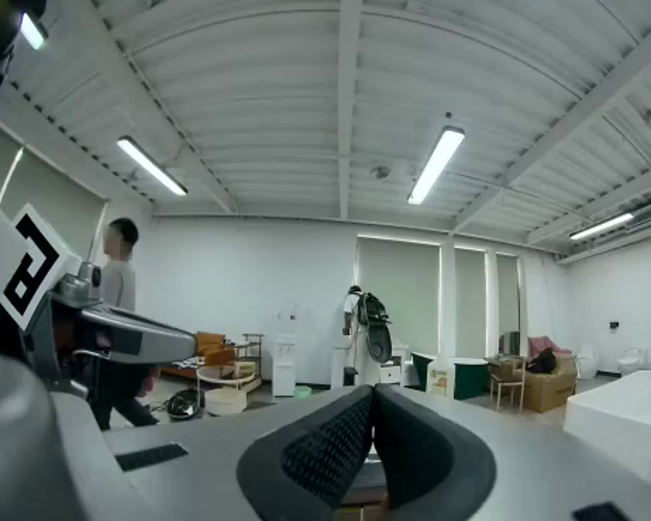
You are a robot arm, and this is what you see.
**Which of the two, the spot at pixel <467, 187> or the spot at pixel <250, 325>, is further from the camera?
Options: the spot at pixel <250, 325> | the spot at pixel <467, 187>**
the spot at pixel <250, 325>

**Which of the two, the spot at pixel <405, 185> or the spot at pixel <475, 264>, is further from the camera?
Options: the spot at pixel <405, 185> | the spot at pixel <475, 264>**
the spot at pixel <475, 264>

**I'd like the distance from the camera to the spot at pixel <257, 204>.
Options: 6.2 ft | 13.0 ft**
13.0 ft

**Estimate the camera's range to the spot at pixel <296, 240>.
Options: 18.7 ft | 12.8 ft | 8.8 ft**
12.8 ft

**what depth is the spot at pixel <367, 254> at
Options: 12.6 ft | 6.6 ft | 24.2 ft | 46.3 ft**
12.6 ft

